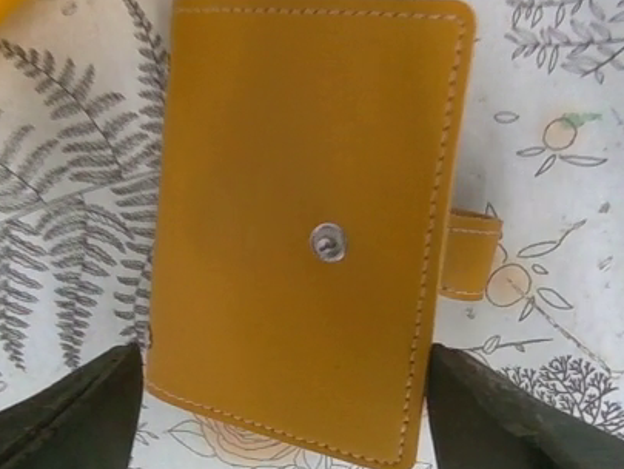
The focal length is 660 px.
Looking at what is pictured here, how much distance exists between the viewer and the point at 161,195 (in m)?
0.17

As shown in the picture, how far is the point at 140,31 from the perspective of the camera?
0.18 m

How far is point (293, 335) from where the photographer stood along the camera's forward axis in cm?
15.6

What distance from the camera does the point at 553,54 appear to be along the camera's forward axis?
173mm

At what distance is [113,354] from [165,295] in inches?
1.52

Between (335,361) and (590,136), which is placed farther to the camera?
(590,136)

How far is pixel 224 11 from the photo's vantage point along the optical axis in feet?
0.51

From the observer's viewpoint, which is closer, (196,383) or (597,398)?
(196,383)

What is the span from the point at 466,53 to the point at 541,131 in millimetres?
49

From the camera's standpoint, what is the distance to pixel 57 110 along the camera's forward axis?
0.18 meters

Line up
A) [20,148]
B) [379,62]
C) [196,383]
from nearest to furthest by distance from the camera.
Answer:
[379,62]
[196,383]
[20,148]

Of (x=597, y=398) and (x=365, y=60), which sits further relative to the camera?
(x=597, y=398)

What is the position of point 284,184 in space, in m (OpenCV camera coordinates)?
(-0.007, -0.011, 0.154)

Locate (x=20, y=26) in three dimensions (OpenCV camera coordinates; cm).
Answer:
(-7.9, -5.6, 18.1)

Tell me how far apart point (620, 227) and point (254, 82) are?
0.340ft

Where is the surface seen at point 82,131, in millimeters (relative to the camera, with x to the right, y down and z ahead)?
(-64, -28, 185)

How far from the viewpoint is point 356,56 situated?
14.4 cm

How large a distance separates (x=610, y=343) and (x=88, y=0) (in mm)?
170

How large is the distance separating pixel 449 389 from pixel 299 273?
44mm

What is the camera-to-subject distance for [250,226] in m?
0.16

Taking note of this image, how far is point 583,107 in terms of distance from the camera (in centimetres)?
17.4

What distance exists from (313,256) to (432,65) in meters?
0.05

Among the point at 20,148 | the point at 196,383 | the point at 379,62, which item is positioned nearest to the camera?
the point at 379,62
